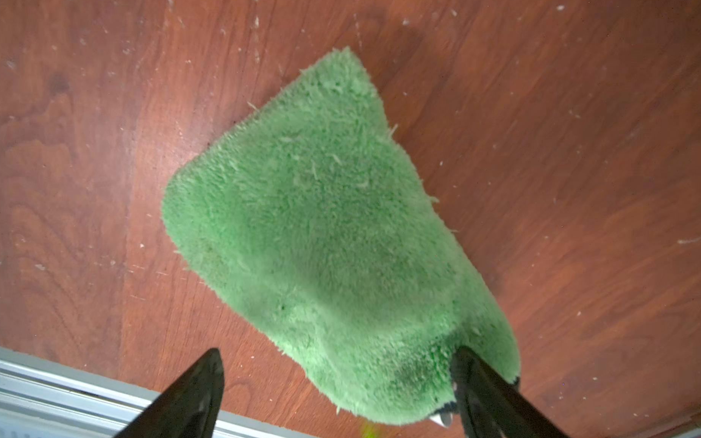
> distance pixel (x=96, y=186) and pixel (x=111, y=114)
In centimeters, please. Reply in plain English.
Best guess: 3.9 centimetres.
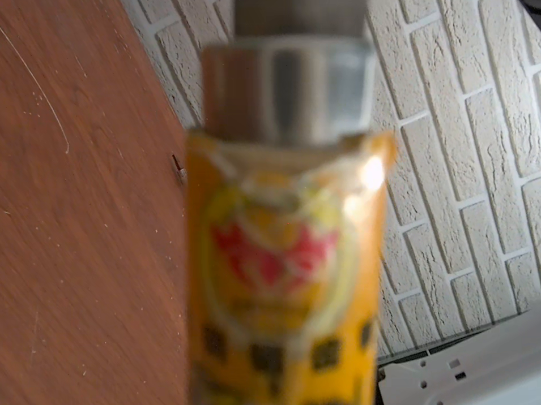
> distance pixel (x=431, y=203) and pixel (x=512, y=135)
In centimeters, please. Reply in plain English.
Best guess: 14.3 centimetres.
